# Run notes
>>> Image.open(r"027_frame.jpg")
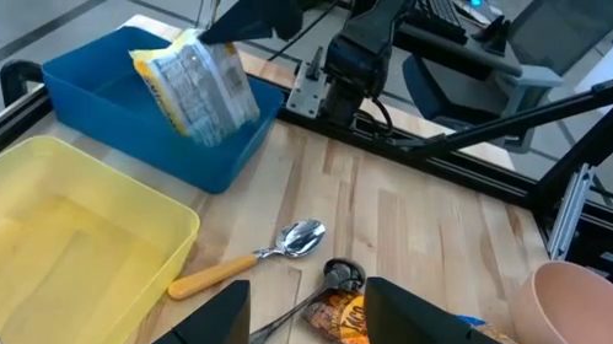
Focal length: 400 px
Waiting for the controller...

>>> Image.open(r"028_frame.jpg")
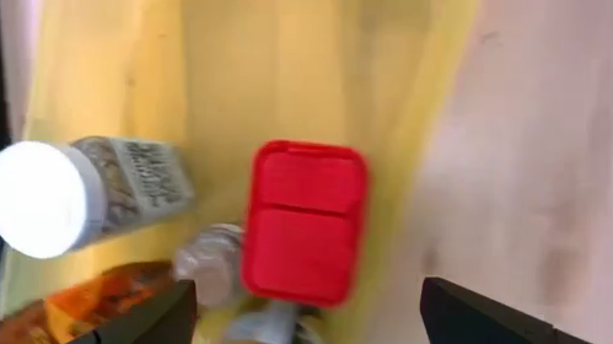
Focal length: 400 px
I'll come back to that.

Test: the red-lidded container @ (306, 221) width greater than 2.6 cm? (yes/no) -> yes
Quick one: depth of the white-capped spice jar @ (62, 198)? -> about 14.6 cm
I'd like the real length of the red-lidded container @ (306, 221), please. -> about 6.5 cm
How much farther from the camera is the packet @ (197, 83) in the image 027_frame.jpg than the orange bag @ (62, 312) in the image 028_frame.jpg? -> 24.0 cm
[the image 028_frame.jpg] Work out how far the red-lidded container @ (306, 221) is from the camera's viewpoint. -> about 15.7 cm
